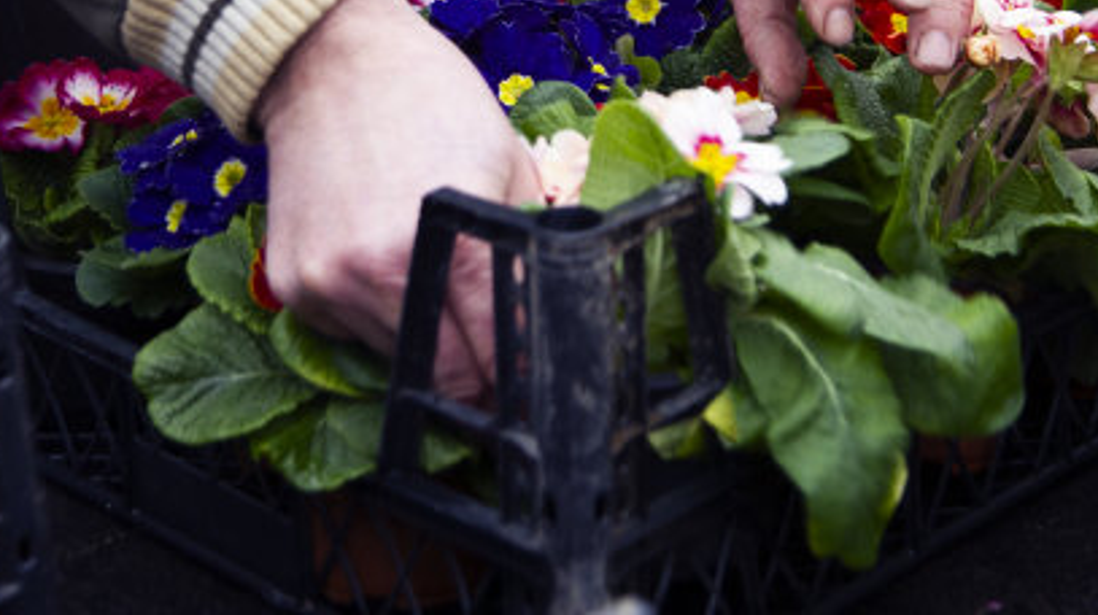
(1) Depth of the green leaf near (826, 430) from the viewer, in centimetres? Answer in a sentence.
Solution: In this image, the depth of the green leaf near (826, 430) is roughly 102.9 cm.
